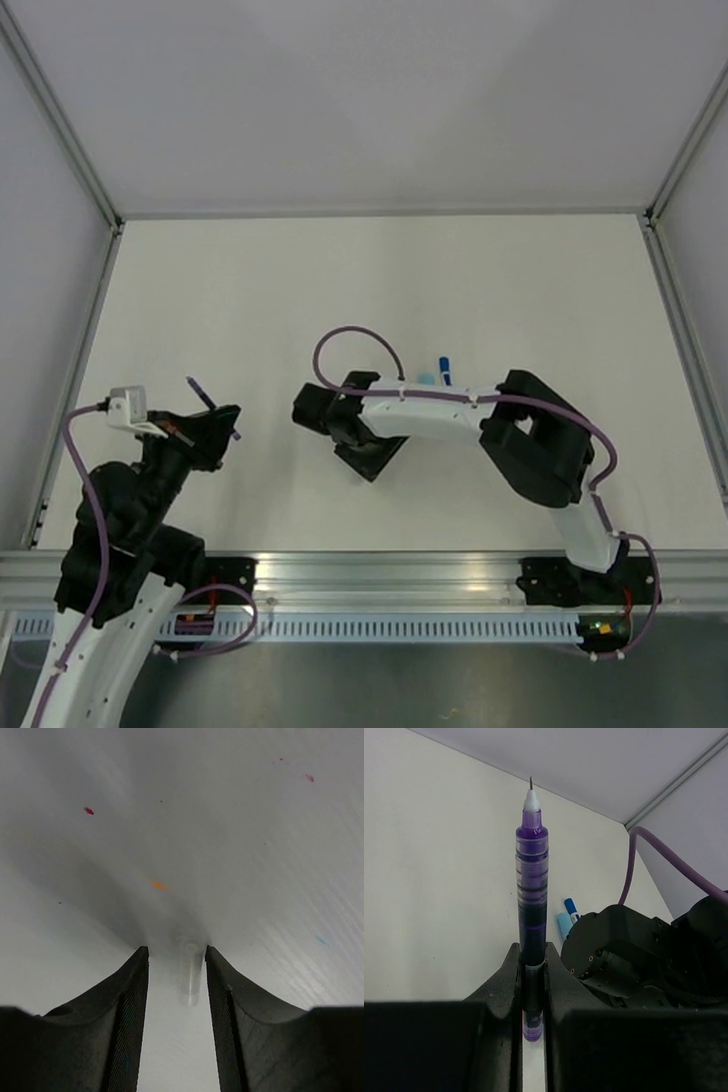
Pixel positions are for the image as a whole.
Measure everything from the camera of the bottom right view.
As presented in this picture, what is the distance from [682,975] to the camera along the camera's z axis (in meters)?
0.223

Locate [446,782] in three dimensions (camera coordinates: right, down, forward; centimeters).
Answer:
(-18.6, -23.7, 54.5)

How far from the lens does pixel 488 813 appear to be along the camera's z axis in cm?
57.6

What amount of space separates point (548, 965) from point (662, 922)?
172 mm

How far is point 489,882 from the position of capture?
47.7 cm

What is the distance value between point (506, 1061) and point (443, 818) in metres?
0.490

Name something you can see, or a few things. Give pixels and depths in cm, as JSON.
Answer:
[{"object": "table", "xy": [403, 879], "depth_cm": 38.2}, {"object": "purple pen", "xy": [531, 891], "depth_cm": 9.4}]

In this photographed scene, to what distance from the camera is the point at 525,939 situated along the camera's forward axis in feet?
0.349

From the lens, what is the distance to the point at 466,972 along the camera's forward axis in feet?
1.215

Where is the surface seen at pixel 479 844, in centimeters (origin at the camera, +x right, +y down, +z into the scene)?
(-11.5, -11.4, 51.1)

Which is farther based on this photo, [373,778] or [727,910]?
[373,778]

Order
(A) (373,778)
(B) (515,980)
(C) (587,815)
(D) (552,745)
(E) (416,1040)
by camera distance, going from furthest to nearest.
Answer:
(C) (587,815), (D) (552,745), (A) (373,778), (B) (515,980), (E) (416,1040)

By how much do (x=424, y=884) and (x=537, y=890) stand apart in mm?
347

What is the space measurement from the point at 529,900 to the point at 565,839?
639mm

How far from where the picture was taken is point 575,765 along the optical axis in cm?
79.1

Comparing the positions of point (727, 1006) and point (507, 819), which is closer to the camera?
point (727, 1006)

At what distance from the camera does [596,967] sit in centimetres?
21.8

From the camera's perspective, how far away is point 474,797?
575mm
